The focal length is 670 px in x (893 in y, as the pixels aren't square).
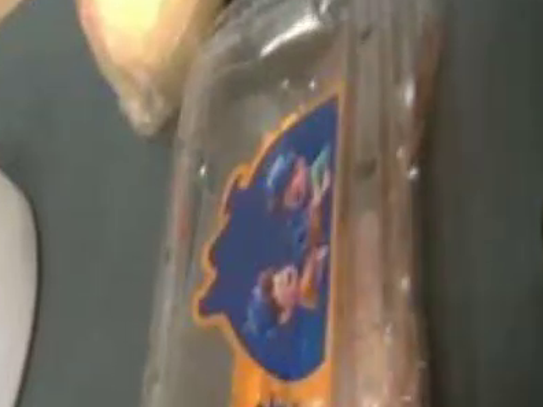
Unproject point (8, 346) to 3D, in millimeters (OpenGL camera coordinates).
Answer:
(-136, -55, -333)

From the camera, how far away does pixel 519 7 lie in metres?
0.211

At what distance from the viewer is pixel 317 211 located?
19.1cm

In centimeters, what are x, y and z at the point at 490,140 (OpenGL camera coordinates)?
(6.4, 1.4, -20.5)

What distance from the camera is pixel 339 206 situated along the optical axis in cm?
18.6

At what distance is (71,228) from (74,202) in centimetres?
1.3

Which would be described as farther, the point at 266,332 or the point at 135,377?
the point at 135,377

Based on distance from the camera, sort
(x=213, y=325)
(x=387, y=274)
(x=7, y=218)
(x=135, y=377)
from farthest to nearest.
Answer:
(x=7, y=218), (x=135, y=377), (x=213, y=325), (x=387, y=274)

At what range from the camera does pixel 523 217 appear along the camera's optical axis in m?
0.190

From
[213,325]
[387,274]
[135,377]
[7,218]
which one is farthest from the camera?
[7,218]

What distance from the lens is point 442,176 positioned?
212 millimetres

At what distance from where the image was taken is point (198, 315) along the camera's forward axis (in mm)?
211

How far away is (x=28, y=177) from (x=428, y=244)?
0.996ft

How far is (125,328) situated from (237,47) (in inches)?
4.67

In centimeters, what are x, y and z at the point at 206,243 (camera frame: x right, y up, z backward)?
(-2.2, -1.0, -22.0)

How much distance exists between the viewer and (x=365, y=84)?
0.650 feet

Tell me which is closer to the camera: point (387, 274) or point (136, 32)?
point (387, 274)

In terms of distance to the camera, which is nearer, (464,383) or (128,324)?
(464,383)

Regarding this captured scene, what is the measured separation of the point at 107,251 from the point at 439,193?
182mm

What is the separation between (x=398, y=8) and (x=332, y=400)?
9.1 centimetres

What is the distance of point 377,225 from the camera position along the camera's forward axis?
6.99 inches

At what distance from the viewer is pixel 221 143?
0.232 metres
